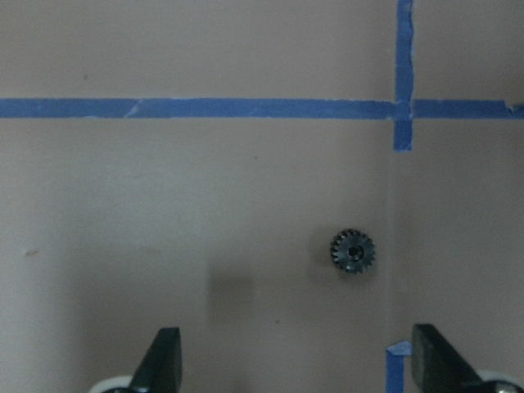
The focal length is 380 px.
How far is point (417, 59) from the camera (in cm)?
19.8
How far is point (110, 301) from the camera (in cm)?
19.7
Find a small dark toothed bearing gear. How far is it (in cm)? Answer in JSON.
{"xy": [352, 250], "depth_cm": 19.6}
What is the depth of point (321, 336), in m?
0.201
